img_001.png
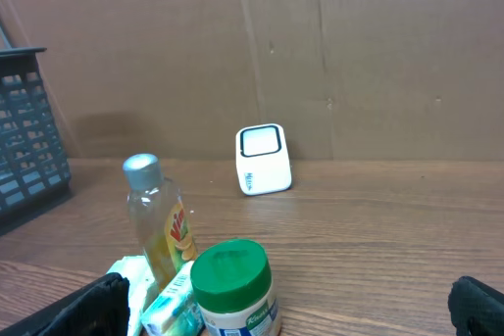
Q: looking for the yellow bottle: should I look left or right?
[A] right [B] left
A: B
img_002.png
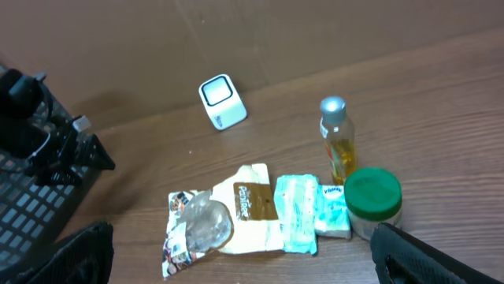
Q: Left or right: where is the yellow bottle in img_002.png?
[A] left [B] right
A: B
